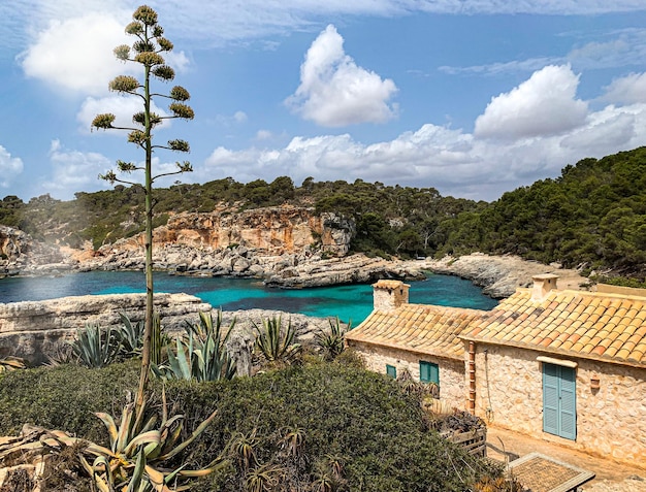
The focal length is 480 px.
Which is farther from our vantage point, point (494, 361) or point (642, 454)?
point (494, 361)

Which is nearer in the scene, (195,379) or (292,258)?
(195,379)

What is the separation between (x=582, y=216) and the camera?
47.4 meters

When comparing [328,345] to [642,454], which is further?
[328,345]

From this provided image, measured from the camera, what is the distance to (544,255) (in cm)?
4975

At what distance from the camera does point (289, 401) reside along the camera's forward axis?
6.56 metres

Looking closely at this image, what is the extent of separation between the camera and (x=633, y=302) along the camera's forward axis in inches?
386

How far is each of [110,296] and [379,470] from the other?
40.0ft

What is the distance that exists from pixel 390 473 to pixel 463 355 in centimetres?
575

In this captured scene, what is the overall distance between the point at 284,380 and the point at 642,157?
53.0 m

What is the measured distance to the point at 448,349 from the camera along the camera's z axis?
1152cm

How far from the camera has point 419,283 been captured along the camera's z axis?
55.3 metres

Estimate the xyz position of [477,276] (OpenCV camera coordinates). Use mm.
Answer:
(18091, 3630, 56031)

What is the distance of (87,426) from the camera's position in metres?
5.83

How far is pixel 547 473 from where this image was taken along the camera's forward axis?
7.21 meters

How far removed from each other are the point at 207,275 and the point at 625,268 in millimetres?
45252

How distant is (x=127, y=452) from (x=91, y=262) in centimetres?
7285

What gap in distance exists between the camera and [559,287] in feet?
123

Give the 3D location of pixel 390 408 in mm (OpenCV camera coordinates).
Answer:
(942, 2271, 6656)

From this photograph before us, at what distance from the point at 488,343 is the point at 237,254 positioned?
57.2m

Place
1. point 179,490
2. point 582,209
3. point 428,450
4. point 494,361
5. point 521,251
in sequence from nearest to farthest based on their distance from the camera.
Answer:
point 179,490, point 428,450, point 494,361, point 582,209, point 521,251

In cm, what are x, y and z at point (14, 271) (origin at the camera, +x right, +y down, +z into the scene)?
(-3928, 329, 6094)

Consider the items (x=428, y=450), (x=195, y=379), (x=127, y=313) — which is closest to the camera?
(x=428, y=450)
